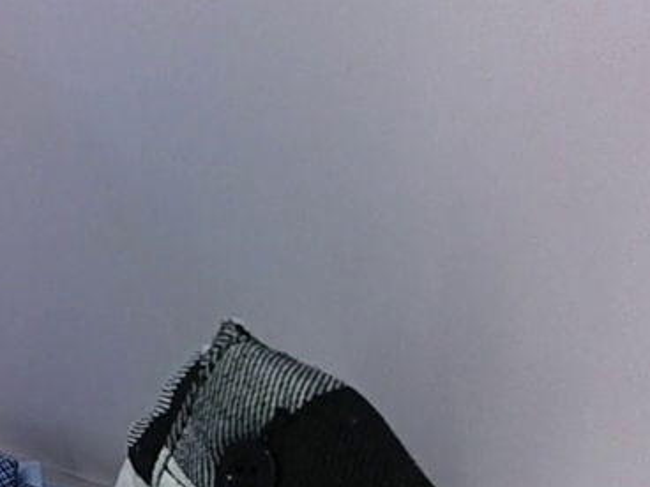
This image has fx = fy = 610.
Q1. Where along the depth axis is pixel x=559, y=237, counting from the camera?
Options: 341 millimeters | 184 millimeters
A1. 341 millimeters

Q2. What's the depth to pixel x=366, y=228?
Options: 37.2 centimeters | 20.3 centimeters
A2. 37.2 centimeters

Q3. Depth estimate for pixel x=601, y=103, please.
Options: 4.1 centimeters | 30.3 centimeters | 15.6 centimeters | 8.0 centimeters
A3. 30.3 centimeters

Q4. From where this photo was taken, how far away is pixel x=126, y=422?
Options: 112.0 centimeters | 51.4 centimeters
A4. 51.4 centimeters

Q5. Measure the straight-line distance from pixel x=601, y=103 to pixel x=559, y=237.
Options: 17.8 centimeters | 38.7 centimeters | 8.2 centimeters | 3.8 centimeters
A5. 8.2 centimeters

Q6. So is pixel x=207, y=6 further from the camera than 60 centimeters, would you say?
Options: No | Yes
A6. No

